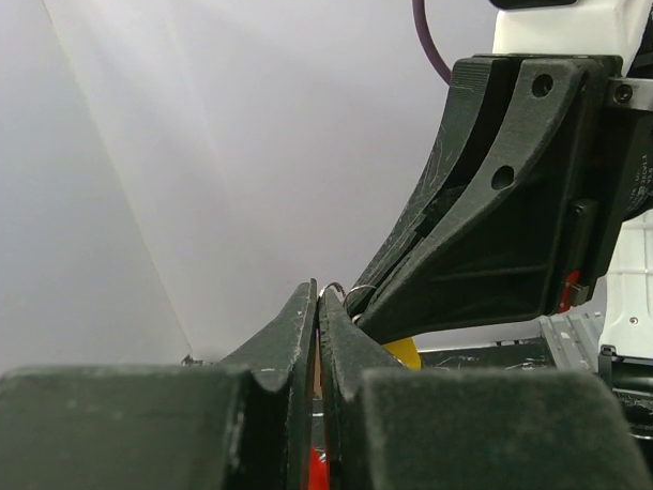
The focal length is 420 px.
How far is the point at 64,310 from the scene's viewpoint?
2.291 ft

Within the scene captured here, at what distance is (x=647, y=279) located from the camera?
0.423 m

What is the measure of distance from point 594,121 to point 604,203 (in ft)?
0.108

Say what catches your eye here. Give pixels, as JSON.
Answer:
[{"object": "thin wire ring", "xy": [338, 288]}, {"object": "red tag", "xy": [318, 473]}]

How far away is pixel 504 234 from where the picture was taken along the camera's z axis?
16.6 centimetres

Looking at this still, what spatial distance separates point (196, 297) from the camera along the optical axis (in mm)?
904

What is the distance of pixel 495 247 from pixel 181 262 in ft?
2.620

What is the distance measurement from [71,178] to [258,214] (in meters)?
0.336

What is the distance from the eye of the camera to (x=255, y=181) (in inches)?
29.49

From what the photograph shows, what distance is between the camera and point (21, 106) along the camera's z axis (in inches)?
25.94

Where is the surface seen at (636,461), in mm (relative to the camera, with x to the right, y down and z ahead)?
(22, 15, 30)

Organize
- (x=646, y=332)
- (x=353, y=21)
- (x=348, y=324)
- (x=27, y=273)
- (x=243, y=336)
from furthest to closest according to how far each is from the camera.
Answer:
1. (x=243, y=336)
2. (x=27, y=273)
3. (x=353, y=21)
4. (x=646, y=332)
5. (x=348, y=324)

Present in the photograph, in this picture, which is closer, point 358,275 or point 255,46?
point 255,46

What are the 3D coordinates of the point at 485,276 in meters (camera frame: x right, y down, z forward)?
(0.065, 0.013, 0.171)

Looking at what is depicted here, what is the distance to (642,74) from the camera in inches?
7.42

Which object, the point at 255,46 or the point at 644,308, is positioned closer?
the point at 644,308

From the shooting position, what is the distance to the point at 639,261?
427mm

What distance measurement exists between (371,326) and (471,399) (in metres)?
0.129
